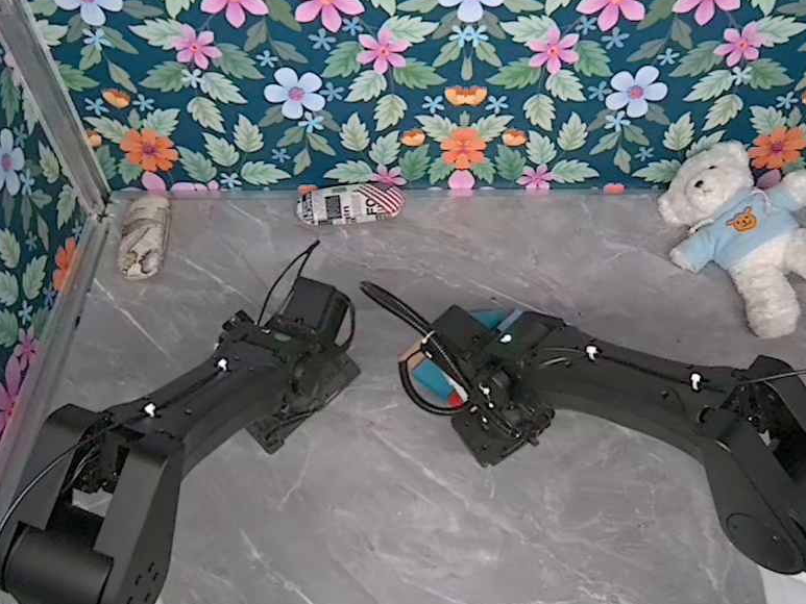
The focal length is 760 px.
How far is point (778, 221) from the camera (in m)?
1.074
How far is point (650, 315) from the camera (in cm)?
109.0
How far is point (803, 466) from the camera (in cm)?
54.3
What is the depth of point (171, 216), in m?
1.191
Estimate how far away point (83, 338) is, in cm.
106.1
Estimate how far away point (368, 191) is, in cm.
117.9
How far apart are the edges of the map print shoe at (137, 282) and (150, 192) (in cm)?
16.2
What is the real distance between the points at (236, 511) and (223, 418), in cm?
37.4
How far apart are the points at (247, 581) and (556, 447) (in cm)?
39.7
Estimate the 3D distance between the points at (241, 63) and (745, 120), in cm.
75.0
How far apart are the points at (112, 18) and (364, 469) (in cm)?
68.0
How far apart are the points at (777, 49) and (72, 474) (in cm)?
102.4
